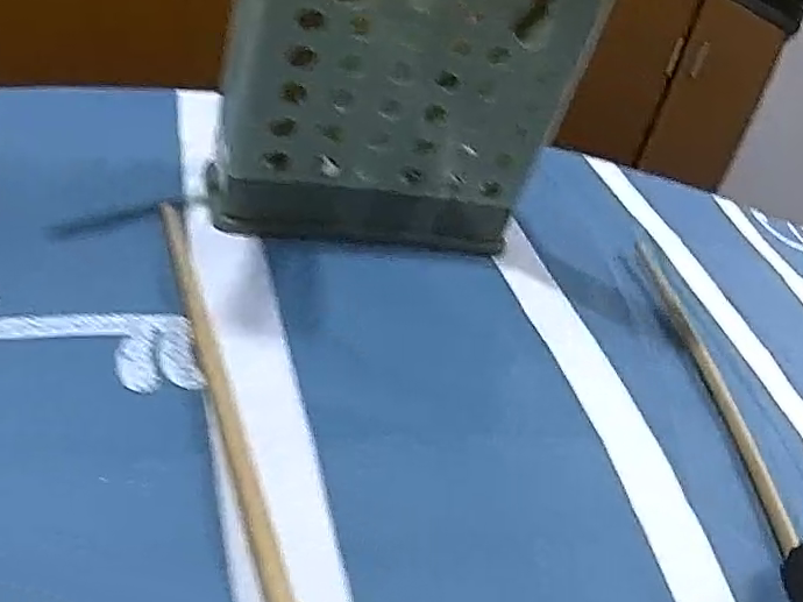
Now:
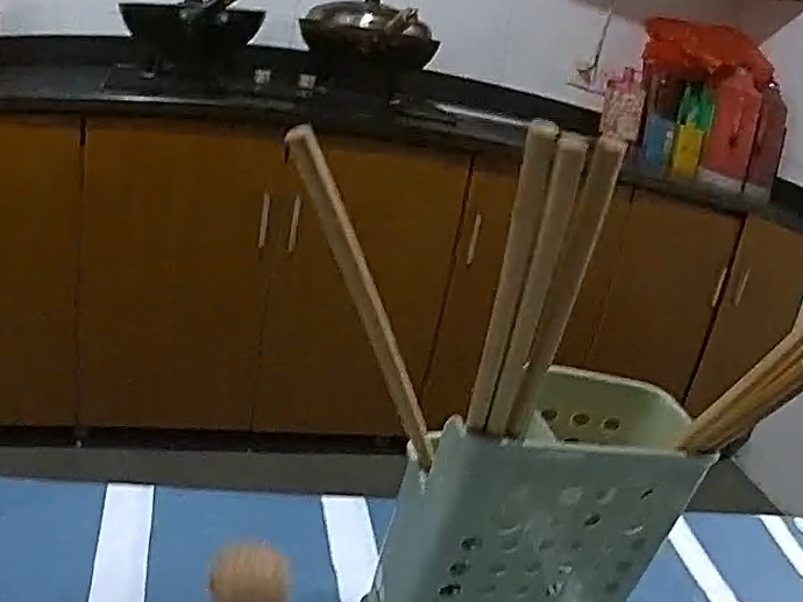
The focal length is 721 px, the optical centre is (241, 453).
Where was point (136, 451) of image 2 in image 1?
hidden
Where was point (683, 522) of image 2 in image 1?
[620, 173]
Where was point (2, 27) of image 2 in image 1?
out of view
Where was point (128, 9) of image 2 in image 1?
out of view
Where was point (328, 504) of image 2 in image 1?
[183, 96]
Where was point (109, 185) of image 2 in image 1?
out of view
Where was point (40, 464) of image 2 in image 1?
out of view
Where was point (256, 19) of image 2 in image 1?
out of view
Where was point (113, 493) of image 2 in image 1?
out of view
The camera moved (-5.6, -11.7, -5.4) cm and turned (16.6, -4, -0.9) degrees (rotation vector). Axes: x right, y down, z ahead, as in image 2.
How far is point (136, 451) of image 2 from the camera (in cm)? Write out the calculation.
Same point in image 1: hidden, so can't triangulate
Depth by eye ≈ 160.5 cm
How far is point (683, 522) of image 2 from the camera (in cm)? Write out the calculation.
Same point in image 1: (620, 173)
Lens distortion: too large to triangulate
Depth by eye ≈ 48.4 cm
